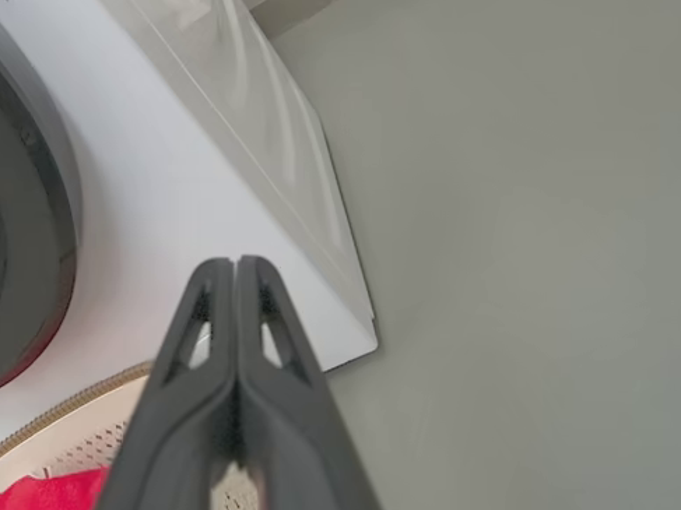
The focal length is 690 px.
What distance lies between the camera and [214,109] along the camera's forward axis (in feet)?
1.67

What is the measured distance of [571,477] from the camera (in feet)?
1.73

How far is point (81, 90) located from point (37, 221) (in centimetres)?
9.7

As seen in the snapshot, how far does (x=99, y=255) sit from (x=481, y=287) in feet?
1.17

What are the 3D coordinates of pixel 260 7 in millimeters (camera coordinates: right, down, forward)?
(-145, -446, 1211)

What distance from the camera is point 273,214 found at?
1.741 feet

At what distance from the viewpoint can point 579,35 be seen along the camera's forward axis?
85.4 cm

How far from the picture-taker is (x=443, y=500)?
0.56 m

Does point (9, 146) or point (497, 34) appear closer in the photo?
point (9, 146)

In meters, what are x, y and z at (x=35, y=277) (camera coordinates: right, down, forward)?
(-0.226, 0.018, 0.479)

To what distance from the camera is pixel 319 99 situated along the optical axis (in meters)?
1.05

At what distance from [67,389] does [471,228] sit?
0.43 m

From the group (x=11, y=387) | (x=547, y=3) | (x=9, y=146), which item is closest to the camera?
(x=9, y=146)

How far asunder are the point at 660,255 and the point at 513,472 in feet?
0.72

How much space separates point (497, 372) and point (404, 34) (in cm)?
62.2

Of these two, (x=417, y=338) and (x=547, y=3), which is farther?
(x=547, y=3)

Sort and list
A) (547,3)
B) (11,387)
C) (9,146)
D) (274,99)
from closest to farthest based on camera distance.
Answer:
(9,146) < (11,387) < (274,99) < (547,3)

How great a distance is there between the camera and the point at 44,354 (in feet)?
1.92

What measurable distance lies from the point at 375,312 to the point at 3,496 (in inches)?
15.87

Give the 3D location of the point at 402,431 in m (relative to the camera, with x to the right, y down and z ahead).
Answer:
(0.049, 0.151, 0.615)

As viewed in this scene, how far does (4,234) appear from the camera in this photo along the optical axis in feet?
1.51

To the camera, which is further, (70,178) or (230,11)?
(230,11)

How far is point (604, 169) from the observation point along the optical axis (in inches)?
27.72
